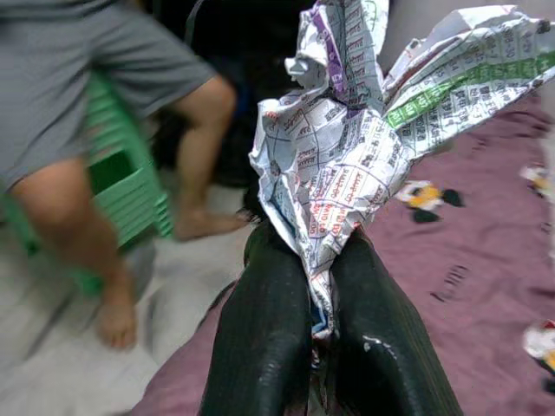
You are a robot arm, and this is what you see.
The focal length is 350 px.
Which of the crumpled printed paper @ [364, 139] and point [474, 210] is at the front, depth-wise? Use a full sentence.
In this photo, of the crumpled printed paper @ [364, 139] and point [474, 210], the one closer to the camera is the crumpled printed paper @ [364, 139].
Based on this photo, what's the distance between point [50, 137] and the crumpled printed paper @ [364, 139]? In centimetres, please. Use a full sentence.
The estimated distance from the crumpled printed paper @ [364, 139] to point [50, 137] is 65.6 cm.
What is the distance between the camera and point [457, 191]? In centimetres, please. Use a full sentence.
The camera sees point [457, 191] at a depth of 74.4 cm.
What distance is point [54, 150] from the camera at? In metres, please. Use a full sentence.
Point [54, 150] has a depth from the camera of 0.586 m.
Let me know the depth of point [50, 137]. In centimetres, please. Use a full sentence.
In this image, the depth of point [50, 137] is roughly 58.8 cm.
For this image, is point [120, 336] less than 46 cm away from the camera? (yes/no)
no
